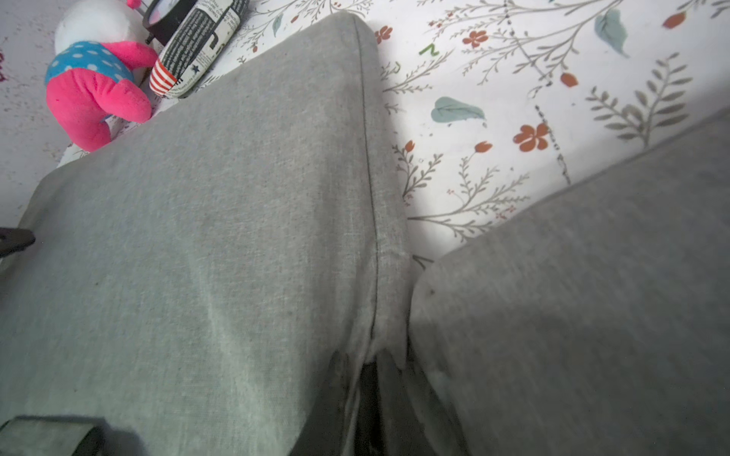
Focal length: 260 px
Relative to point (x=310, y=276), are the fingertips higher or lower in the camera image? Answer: In the camera image, the fingertips appear lower than point (x=310, y=276).
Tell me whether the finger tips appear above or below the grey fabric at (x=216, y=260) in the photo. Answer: In the photo, the finger tips are below the grey fabric at (x=216, y=260).
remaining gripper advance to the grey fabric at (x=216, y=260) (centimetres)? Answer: Roughly 4.6 cm ahead of the tips.
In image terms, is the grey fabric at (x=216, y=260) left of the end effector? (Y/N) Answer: Y
